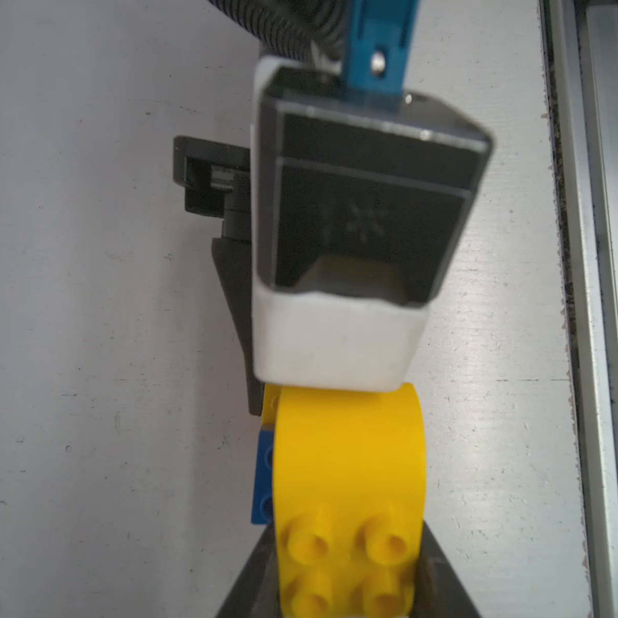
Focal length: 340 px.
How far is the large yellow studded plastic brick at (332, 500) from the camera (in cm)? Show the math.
Real size ≈ 3.2 cm
Endpoints: (273, 500), (424, 500)
Size in pixels = 424 - 273 = 151 px
Distance = focal length × real size / size in pixels = 340 × 3.2 / 151 = 7.2 cm
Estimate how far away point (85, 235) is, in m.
0.218
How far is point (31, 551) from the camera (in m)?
0.200
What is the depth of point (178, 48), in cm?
23.0
